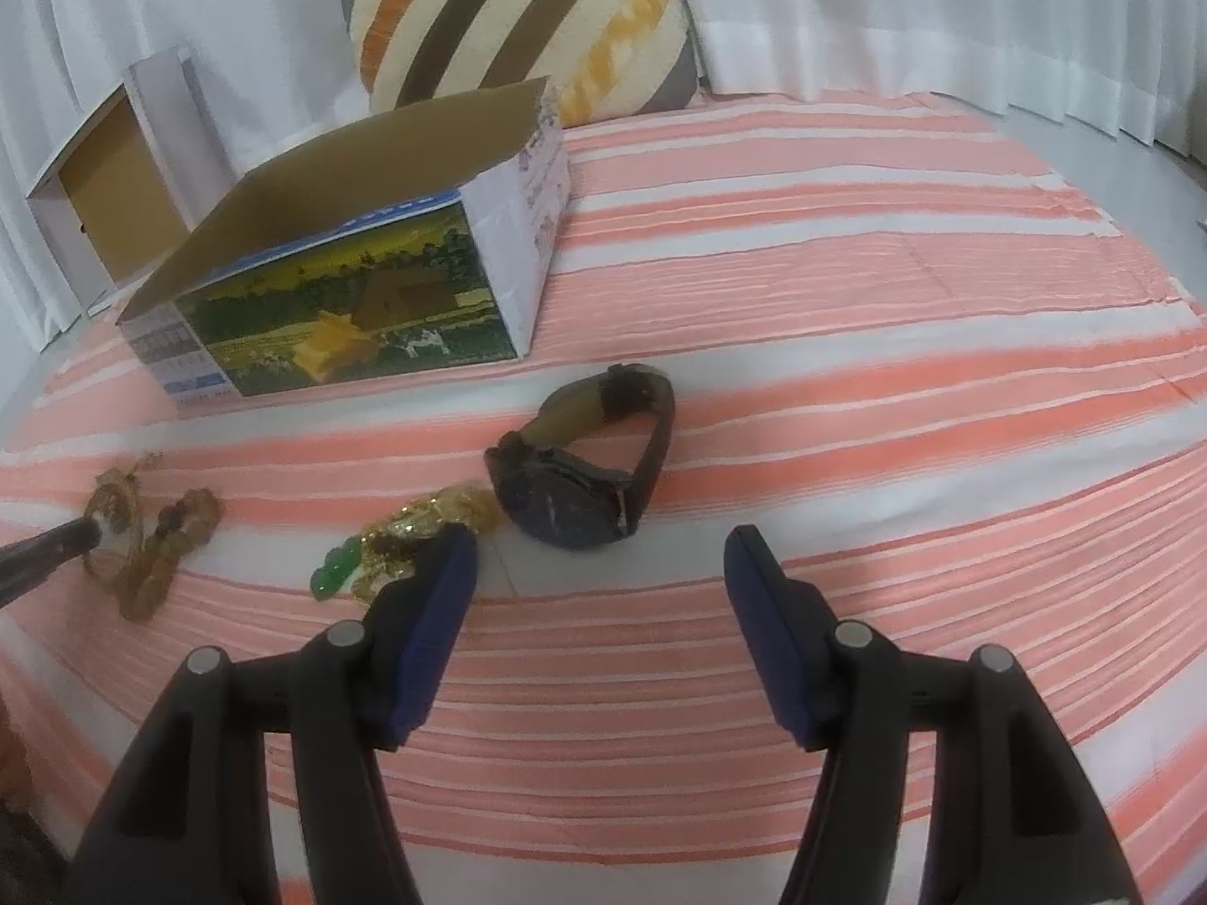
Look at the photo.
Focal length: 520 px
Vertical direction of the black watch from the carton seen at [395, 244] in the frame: down
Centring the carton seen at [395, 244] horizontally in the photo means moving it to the right.
